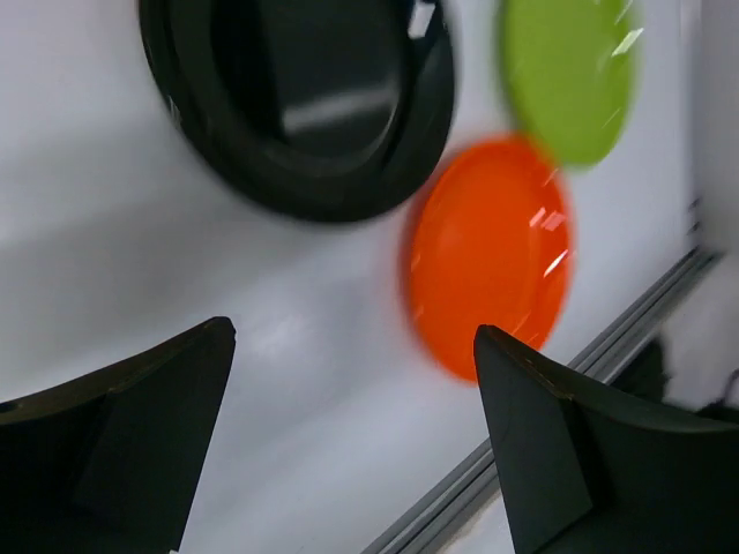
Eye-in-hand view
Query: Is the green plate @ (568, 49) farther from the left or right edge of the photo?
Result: left
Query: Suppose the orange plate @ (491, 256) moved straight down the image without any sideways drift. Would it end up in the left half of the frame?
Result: no
